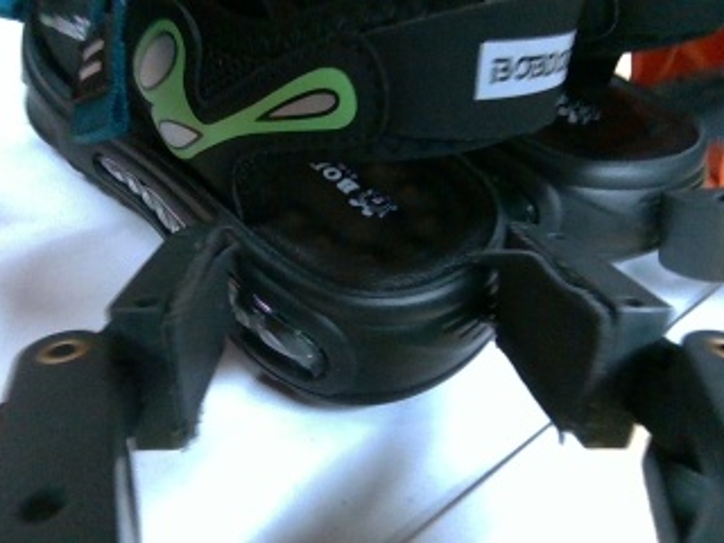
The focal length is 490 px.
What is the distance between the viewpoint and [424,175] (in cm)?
10.8

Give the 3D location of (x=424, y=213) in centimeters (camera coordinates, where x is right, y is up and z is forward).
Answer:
(1.2, 1.2, 10.0)

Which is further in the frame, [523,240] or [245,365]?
[245,365]

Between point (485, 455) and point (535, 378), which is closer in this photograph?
point (535, 378)

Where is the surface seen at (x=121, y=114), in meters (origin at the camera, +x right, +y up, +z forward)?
(-0.055, 0.036, 0.108)

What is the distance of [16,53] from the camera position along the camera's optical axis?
0.174 m

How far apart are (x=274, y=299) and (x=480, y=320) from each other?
3.9cm

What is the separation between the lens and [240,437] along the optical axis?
0.102 m

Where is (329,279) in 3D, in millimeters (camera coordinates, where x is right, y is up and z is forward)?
(-6, -2, 94)

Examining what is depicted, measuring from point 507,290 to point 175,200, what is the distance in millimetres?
76

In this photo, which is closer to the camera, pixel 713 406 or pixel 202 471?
pixel 713 406

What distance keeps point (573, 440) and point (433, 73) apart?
8.9 centimetres

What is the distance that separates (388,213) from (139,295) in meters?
0.050

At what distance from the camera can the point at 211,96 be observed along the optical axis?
0.094 metres

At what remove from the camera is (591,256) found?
85 millimetres

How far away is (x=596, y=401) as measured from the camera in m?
0.075

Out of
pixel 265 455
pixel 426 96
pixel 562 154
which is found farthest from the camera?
pixel 562 154

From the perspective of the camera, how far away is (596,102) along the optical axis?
14.2 cm

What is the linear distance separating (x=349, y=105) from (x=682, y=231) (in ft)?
0.297

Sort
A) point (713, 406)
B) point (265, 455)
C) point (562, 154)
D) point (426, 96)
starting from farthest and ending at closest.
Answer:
point (562, 154), point (265, 455), point (426, 96), point (713, 406)

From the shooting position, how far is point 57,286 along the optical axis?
0.381ft

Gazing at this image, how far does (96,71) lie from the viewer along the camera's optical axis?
0.354ft

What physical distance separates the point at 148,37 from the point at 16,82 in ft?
0.337
